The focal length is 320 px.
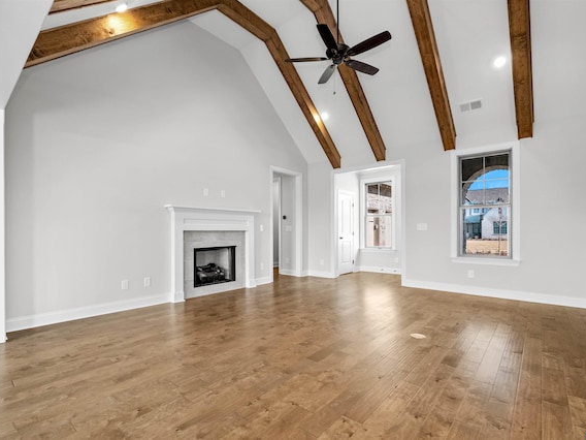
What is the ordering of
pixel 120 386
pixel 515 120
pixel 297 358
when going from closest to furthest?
pixel 120 386 → pixel 297 358 → pixel 515 120

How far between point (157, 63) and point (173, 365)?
4296 millimetres

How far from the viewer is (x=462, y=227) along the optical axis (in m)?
6.00

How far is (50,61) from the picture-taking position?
372cm

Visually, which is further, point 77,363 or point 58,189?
point 58,189

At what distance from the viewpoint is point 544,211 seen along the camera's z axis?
504 cm

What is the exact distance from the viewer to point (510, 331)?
3679 millimetres

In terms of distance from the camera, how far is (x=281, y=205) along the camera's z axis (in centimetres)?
807

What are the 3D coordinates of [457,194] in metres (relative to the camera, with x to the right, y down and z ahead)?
(3.01, -0.46, 5.91)

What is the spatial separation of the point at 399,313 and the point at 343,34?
431 cm

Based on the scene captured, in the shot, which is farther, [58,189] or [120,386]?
[58,189]

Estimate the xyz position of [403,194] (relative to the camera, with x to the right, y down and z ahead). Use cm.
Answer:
(221, -51, 642)

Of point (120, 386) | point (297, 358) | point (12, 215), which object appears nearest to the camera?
point (120, 386)

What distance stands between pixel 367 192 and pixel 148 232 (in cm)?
598

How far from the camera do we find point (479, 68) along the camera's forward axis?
480cm

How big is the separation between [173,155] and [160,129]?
427 mm

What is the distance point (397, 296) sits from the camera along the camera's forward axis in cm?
539

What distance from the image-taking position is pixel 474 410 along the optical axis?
205 cm

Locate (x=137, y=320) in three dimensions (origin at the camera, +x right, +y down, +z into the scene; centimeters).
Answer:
(-195, 126, 390)

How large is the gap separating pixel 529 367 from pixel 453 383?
85 cm

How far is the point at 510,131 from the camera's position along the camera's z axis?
5.32 meters

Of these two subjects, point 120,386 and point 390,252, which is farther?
point 390,252

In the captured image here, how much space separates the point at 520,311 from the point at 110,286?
5.68 m
